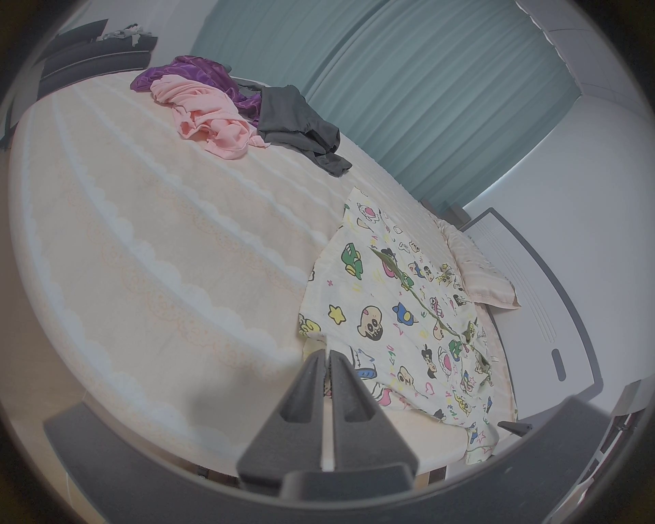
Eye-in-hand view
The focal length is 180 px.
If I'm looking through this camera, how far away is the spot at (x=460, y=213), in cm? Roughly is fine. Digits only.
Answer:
138
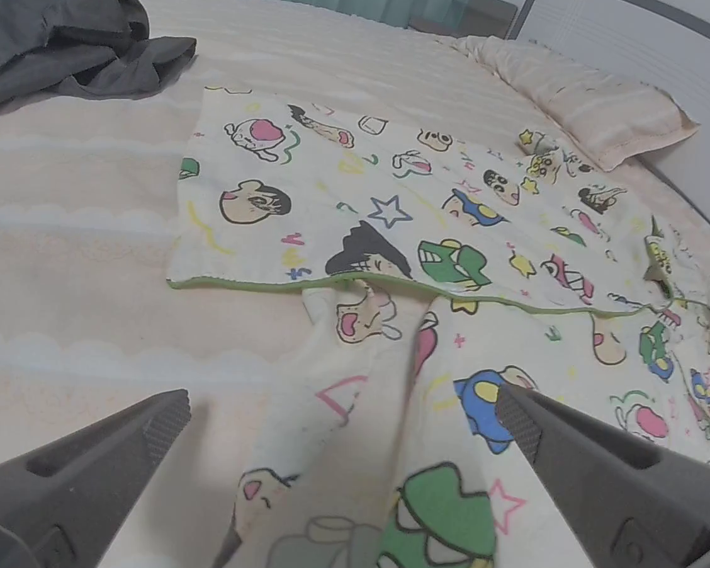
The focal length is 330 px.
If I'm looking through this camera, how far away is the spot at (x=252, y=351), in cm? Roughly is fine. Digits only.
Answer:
13
